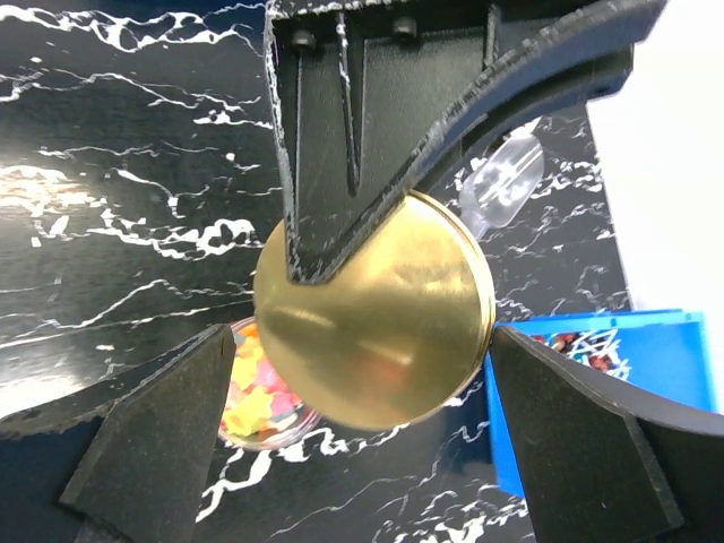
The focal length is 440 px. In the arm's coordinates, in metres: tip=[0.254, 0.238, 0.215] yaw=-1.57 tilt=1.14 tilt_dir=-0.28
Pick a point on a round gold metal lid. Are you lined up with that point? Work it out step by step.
Round gold metal lid: at (376, 345)
Spot straight below the gripper: (361, 333)
Error right in the image ≈ 0.002 m
Error up in the image ≈ -0.004 m
Image right, in the arm's axes = (cos(yaw), sin(yaw)) = (cos(-1.57), sin(-1.57)) = (0.001, -1.000)
Image up, in the arm's axes = (-sin(yaw), cos(yaw)) = (1.000, 0.001)
Move = error right × image right + error up × image up = 0.002 × (0.001, -1.000) + (-0.004) × (1.000, 0.001) = (-0.004, -0.002) m
Target = tip + move = (0.254, 0.238) + (-0.004, -0.002) = (0.250, 0.236) m
Distance to move = √((-0.004)² + (-0.002)²) = 0.004 m
Lined up (within 0.02 m)? 0.004 < 0.02, so yes
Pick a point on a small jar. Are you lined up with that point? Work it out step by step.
Small jar: at (265, 417)
Spot straight below the gripper: (361, 333)
Error right in the image ≈ 0.025 m (measured in the arm's xy plane; from this camera angle, the point appears left of the landing spot)
Error up in the image ≈ -0.046 m
Image right, in the arm's axes = (cos(yaw), sin(yaw)) = (cos(-1.57), sin(-1.57)) = (0.001, -1.000)
Image up, in the arm's axes = (-sin(yaw), cos(yaw)) = (1.000, 0.001)
Move = error right × image right + error up × image up = 0.025 × (0.001, -1.000) + (-0.046) × (1.000, 0.001) = (-0.046, -0.025) m
Target = tip + move = (0.254, 0.238) + (-0.046, -0.025) = (0.208, 0.213) m
Distance to move = √((-0.046)² + (-0.025)²) = 0.052 m
Lined up (within 0.02 m)? 0.052 ≥ 0.02, so no
